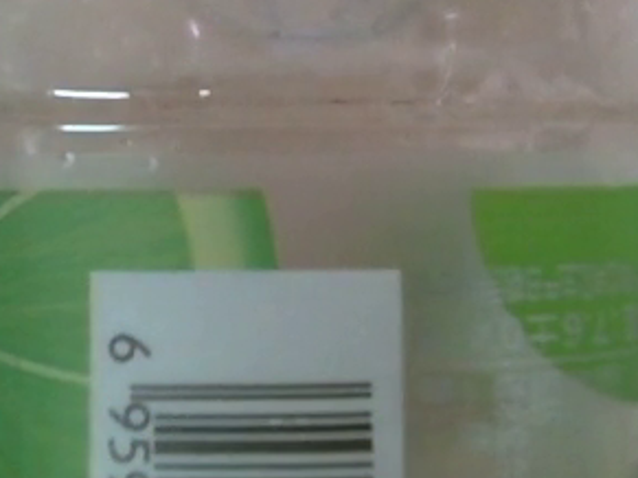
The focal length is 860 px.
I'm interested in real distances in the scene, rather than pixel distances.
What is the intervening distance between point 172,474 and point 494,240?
2.6cm

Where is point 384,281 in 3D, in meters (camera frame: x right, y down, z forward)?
(0.004, 0.003, 0.057)

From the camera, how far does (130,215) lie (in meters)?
0.058

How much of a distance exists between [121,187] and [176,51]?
0.011 metres

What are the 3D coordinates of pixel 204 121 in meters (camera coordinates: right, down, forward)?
(-0.008, -0.008, 0.061)

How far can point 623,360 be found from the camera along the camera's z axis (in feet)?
0.203

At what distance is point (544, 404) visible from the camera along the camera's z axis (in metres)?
0.059

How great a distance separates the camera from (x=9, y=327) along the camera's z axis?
0.059 m

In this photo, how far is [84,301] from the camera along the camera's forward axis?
58 millimetres

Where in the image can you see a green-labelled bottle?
(297, 262)

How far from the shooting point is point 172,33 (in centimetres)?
6.3

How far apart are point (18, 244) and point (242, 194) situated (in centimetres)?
1.6

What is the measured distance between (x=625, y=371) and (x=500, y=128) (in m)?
0.019

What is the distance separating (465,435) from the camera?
58 mm

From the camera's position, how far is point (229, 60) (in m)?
0.062
